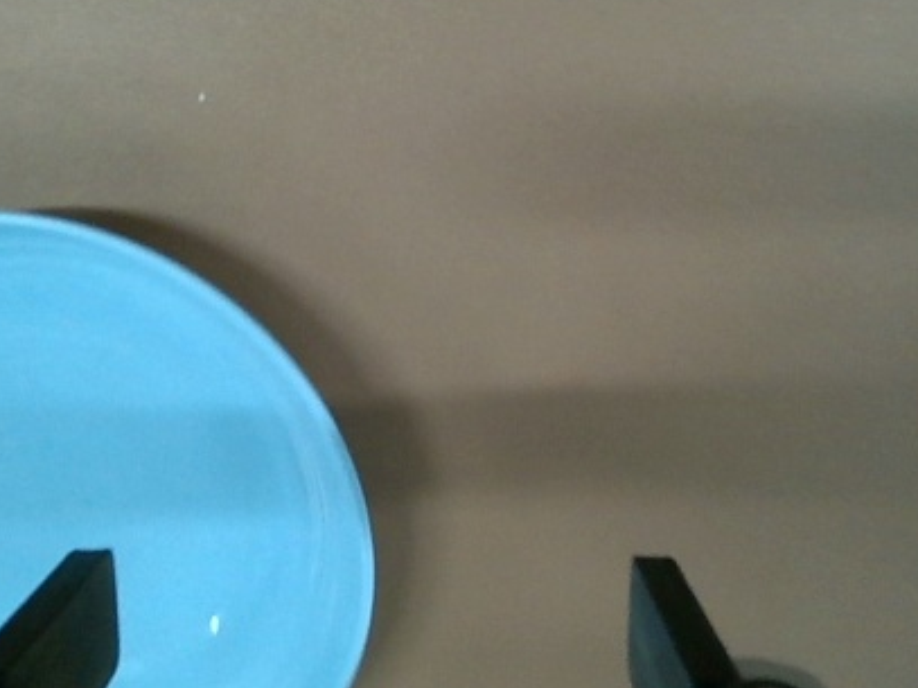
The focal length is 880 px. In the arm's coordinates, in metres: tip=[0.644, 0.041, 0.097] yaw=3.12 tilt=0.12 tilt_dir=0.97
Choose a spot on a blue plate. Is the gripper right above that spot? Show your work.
Blue plate: pixel (28, 456)
Going straight down, the gripper lands at: (419, 395)
Error right in the image ≈ -0.119 m
Error up in the image ≈ -0.020 m
Image right, in the arm's axes = (cos(yaw), sin(yaw)) = (cos(3.12), sin(3.12)) = (-1.000, 0.022)
Image up, in the arm's axes = (-sin(yaw), cos(yaw)) = (-0.022, -1.000)
Move = error right × image right + error up × image up = -0.119 × (-1.000, 0.022) + (-0.020) × (-0.022, -1.000) = (0.119, 0.017) m
Goal = tip + move = (0.644, 0.041) + (0.119, 0.017) = (0.763, 0.058) m
Distance to move = √(0.119² + 0.017²) = 0.120 m
Lined up (within 0.02 m)? 0.120 ≥ 0.02, so no
